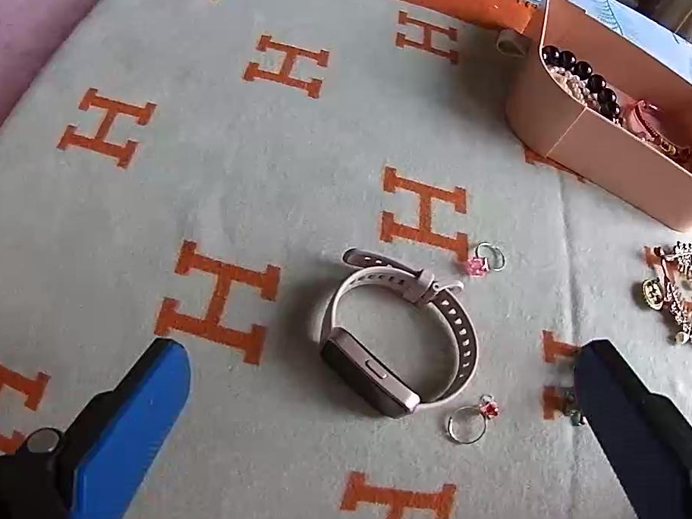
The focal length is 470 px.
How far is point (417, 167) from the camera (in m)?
0.245
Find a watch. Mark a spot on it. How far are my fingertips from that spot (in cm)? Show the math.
Where the fingertips would meet: pixel (375, 335), depth ≈ 13.1 cm
Watch: pixel (356, 364), depth ≈ 16.3 cm
Ahead = object depth - fingertip depth = 16.3 - 13.1 = 3.2 cm
Right of the fingertips ≈ -0.7 cm
Down from the fingertips ≈ 2.0 cm
Total distance = sqrt(ahead^2 + right^2 + down^2) = sqrt(3.2^2 + (-0.7)^2 + 2.0^2) = 3.8 cm
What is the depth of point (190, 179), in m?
0.208
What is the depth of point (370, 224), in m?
0.220
